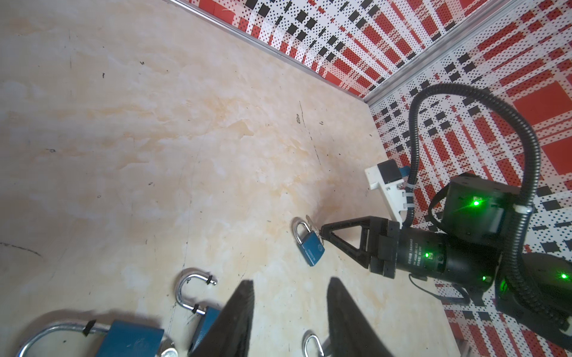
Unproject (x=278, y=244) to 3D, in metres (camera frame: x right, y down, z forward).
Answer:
(-0.016, 0.090, 0.285)

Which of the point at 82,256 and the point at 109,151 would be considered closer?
the point at 82,256

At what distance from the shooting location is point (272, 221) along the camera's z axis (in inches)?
11.49

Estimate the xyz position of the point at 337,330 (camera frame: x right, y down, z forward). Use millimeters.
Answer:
(18, 55, 76)

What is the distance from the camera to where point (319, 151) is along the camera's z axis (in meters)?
0.424

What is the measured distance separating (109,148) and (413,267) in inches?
14.16

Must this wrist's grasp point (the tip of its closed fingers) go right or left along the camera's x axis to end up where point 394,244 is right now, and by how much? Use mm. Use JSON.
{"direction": "right", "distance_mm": 126}

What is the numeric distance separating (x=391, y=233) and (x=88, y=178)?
0.322 metres

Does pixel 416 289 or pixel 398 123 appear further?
pixel 398 123

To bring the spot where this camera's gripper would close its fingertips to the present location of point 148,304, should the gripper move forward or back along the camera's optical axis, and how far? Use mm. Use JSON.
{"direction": "forward", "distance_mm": 86}

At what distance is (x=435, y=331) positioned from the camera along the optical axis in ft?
1.509

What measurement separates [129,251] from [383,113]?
2.551ft

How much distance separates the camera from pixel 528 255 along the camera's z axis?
0.227 metres

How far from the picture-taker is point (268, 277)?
25.9cm

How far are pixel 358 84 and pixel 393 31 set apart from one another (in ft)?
0.546

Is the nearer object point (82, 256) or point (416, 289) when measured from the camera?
point (82, 256)

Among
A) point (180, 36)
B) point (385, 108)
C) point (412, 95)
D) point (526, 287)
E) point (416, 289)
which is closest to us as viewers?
point (526, 287)

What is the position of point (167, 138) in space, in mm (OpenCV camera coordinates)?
(-147, -43, 242)

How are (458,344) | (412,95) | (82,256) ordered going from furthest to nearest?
(412,95) → (458,344) → (82,256)

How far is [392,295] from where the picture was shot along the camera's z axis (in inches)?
16.03

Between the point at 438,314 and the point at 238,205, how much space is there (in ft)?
1.863

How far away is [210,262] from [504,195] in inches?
12.39

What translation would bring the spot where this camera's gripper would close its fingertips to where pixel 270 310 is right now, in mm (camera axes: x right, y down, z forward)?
(-24, 102, 151)

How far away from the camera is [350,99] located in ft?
2.035

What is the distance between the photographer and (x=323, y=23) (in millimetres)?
478

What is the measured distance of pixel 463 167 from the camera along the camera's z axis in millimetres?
556

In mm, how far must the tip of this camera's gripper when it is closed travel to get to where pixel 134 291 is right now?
166
